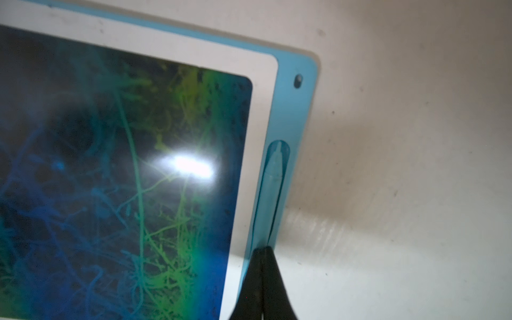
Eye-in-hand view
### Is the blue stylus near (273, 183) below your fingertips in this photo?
No

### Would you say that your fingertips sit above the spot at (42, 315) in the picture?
Yes

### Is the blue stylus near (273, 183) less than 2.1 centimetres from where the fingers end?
No

